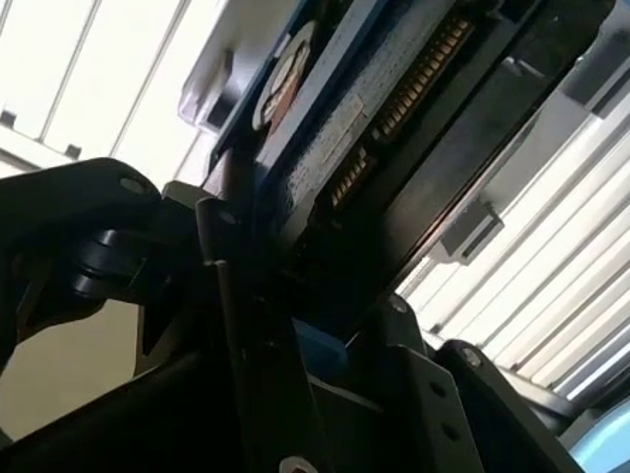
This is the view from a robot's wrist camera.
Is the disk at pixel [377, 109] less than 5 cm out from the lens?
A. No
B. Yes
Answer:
A
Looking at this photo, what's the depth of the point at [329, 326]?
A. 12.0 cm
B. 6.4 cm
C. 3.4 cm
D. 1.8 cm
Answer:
A
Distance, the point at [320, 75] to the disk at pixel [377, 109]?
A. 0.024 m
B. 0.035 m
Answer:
B
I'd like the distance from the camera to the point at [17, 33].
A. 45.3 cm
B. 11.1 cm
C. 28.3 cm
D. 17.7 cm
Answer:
C
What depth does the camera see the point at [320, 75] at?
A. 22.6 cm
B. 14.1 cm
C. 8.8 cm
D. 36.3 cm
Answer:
B
